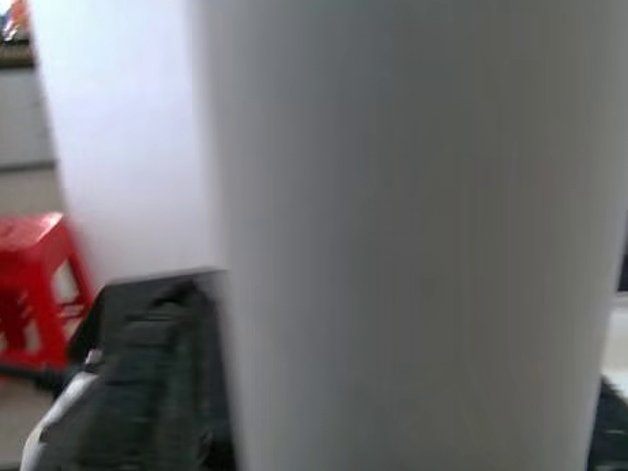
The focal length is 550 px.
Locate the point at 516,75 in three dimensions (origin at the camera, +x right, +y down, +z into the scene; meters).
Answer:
(0.015, -0.012, 0.042)

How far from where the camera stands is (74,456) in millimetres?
59

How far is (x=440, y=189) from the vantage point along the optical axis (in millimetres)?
46

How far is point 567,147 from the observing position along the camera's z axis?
46mm

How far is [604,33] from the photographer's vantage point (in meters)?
0.044

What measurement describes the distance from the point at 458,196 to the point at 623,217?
21 mm

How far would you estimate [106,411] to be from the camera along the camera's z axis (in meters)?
0.064

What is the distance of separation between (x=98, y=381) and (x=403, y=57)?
2.11 inches

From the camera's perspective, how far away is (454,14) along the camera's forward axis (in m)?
0.039

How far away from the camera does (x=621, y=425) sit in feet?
0.218

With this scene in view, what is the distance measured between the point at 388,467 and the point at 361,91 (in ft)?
0.122

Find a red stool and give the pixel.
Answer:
(2, 267)

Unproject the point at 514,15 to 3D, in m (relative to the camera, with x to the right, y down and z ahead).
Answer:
(0.014, -0.016, 0.040)

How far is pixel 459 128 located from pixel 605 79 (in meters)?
0.013

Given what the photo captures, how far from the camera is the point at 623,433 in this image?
0.065 metres
